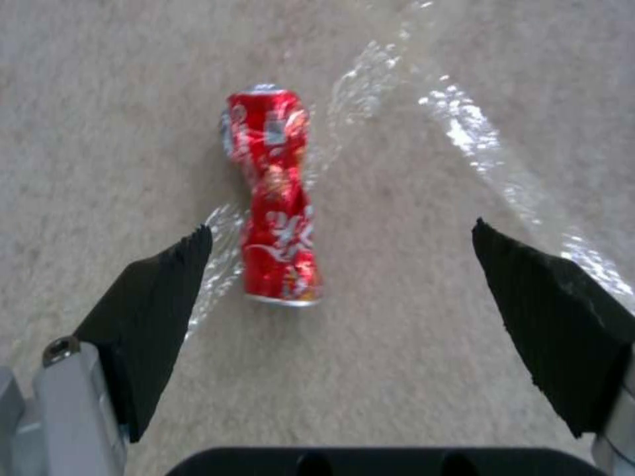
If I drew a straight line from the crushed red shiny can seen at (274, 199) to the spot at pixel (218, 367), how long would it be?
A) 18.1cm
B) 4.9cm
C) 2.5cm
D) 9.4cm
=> D
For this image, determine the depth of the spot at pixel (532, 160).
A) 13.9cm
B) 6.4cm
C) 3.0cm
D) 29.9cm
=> D
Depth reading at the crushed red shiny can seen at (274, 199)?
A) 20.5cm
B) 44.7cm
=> A
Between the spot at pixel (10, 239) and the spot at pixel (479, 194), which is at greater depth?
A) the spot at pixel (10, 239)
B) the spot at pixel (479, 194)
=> B
